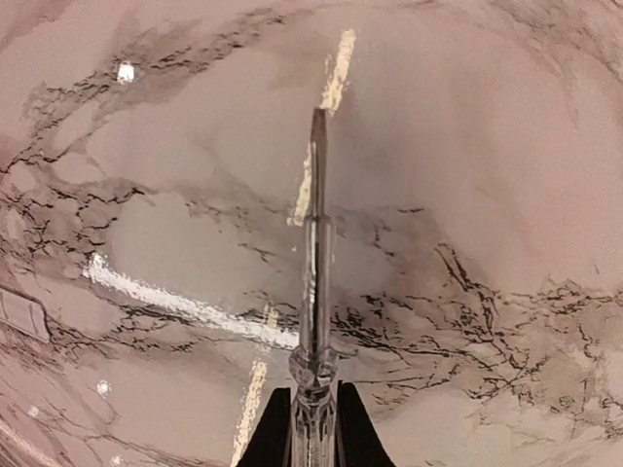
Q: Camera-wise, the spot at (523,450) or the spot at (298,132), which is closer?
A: the spot at (298,132)
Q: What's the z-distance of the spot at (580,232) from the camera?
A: 0.096m
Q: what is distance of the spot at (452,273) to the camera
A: 0.106m
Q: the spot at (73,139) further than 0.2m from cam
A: nope
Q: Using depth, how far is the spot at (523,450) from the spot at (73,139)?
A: 0.260m
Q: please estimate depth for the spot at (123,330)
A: 0.128m
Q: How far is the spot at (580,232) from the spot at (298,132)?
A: 0.109m
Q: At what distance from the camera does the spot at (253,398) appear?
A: 0.129m
